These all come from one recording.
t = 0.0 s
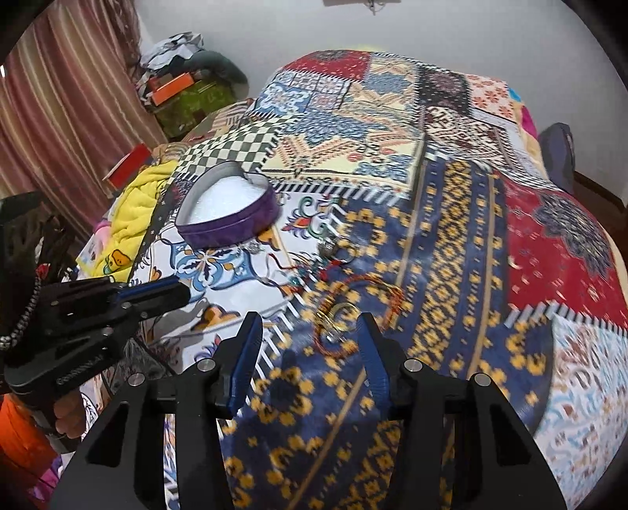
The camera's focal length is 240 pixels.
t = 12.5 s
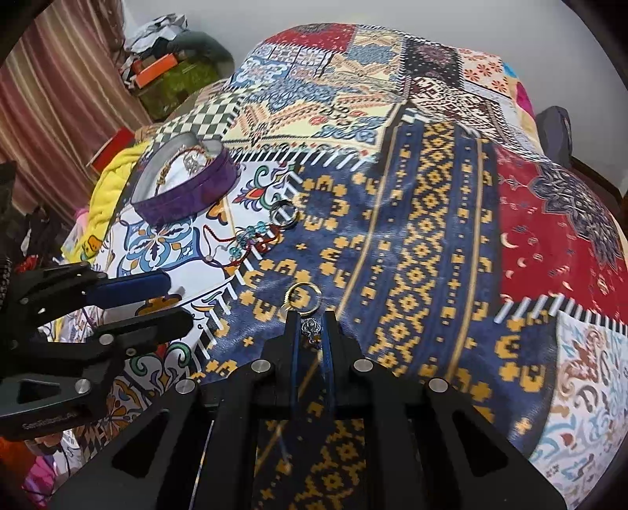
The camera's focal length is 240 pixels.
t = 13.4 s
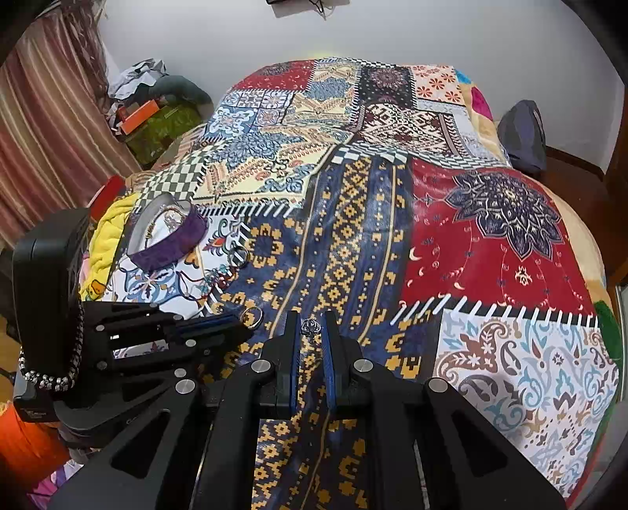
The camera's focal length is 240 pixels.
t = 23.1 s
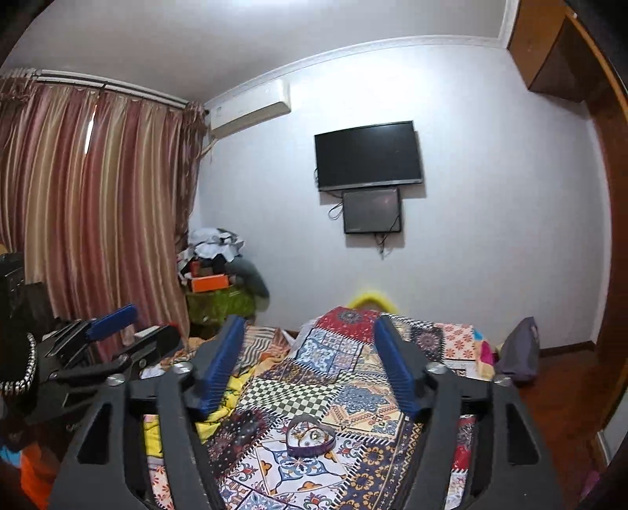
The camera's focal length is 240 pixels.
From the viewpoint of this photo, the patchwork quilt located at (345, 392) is 52 cm away.
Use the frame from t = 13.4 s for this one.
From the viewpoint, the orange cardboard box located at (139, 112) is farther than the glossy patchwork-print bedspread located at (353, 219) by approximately 83 cm.
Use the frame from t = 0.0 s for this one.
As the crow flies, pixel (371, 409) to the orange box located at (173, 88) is 168 cm.
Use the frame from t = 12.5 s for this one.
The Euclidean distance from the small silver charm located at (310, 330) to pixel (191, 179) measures 14 cm.
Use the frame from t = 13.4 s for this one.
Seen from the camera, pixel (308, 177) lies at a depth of 22 cm.
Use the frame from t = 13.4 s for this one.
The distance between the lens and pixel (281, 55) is 102 cm.
